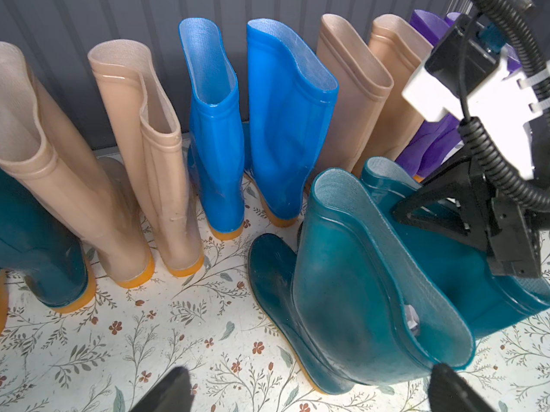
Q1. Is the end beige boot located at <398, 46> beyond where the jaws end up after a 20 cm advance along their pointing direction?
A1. Yes

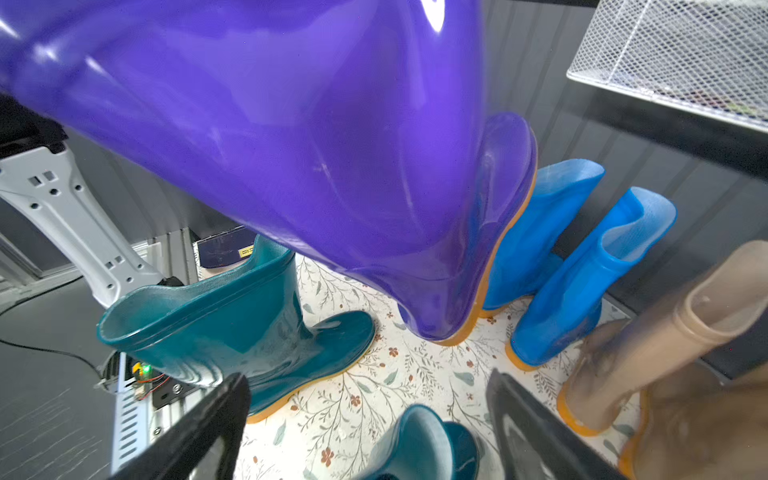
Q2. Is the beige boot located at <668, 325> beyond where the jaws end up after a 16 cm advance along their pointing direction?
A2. No

